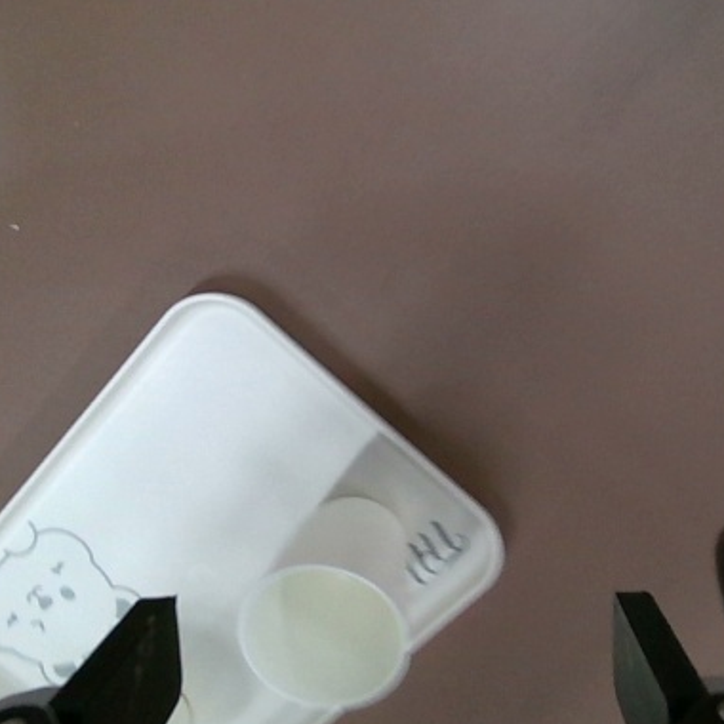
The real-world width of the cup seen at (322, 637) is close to 7.1 centimeters.
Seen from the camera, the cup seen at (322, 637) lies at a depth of 36.1 centimeters.
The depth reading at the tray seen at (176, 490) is 40.5 centimeters.
